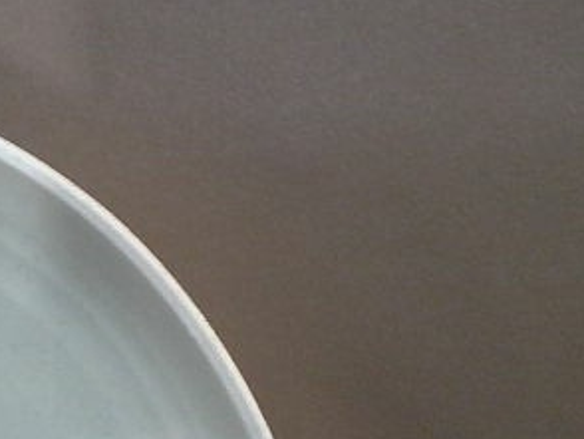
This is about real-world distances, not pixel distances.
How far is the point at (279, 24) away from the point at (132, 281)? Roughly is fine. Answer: 6 cm
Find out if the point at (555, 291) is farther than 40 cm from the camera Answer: No
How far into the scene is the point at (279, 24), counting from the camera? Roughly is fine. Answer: 17 cm
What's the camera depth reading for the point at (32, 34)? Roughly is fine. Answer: 17 cm
